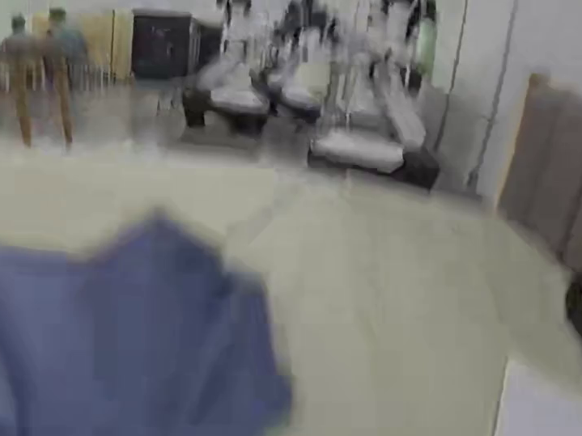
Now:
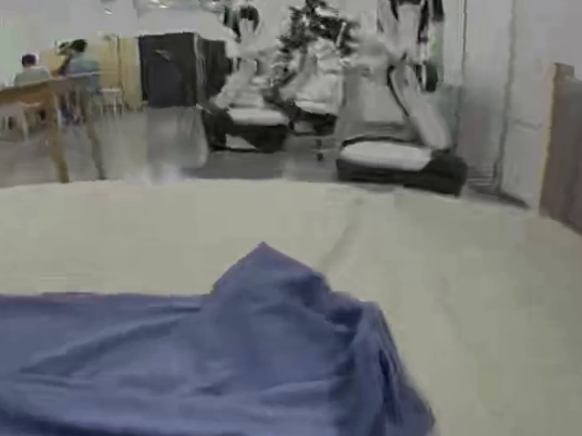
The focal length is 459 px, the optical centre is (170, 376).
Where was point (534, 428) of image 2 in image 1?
[425, 431]
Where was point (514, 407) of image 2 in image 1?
[406, 405]
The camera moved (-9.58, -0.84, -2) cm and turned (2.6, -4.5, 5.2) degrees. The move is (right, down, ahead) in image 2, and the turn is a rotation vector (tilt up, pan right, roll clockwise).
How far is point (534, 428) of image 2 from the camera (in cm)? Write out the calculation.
In image 1: (425, 431)
Lens distortion: too large to triangulate
Depth ≈ 32.4 cm
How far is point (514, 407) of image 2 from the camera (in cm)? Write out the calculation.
In image 1: (406, 405)
Lens distortion: too large to triangulate
Depth ≈ 34.7 cm
